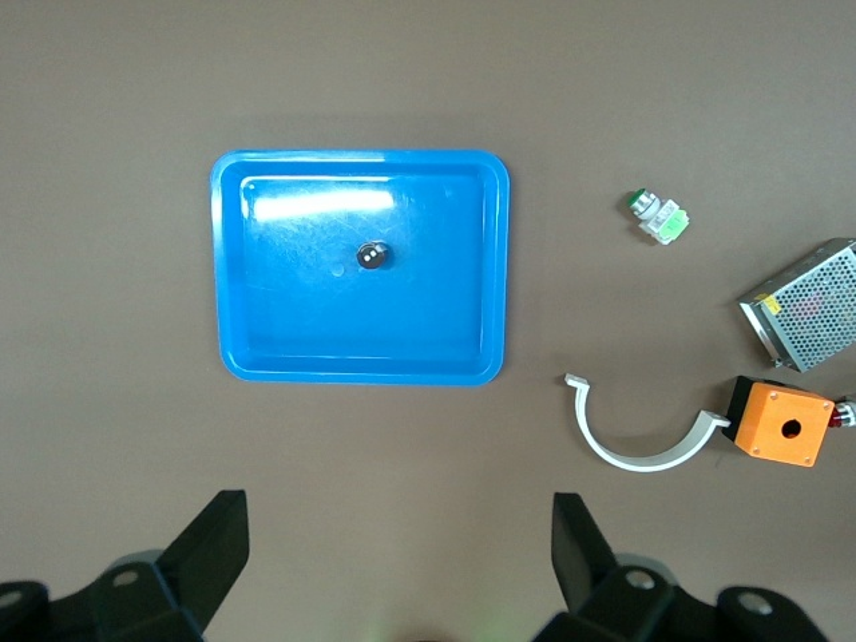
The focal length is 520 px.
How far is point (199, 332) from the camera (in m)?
0.637
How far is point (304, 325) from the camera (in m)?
0.631
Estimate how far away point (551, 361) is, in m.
0.627
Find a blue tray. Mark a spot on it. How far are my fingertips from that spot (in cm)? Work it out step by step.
Where the fingertips would meet: pixel (399, 522), depth ≈ 16.4 cm
Blue tray: pixel (313, 313), depth ≈ 62.8 cm
Forward = object depth - fingertip depth = 62.8 - 16.4 = 46.4 cm
Right of the fingertips ≈ -13.3 cm
Down from the fingertips ≈ -7.8 cm
Distance = √(forward² + right² + down²) = √(46.4² + (-13.3)² + (-7.8)²) = 48.9 cm
